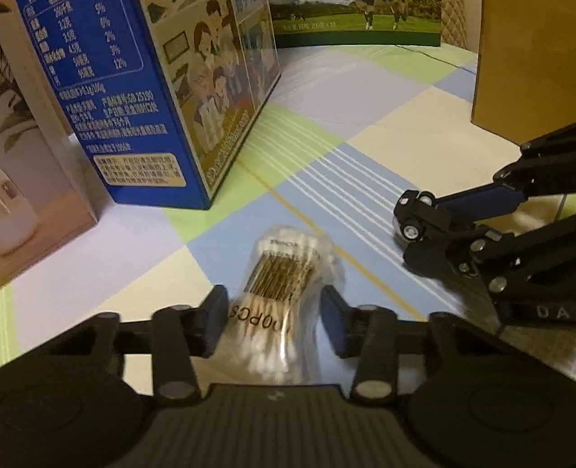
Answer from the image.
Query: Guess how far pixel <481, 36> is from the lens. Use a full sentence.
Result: The distance between the camera and pixel <481, 36> comes out to 199mm.
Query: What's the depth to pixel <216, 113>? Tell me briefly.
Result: Pixel <216, 113> appears at a camera distance of 220mm.
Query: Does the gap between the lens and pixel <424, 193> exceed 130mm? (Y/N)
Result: Y
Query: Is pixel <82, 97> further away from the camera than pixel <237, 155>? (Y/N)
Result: N
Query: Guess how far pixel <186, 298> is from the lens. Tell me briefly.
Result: The scene depth at pixel <186, 298> is 185mm.
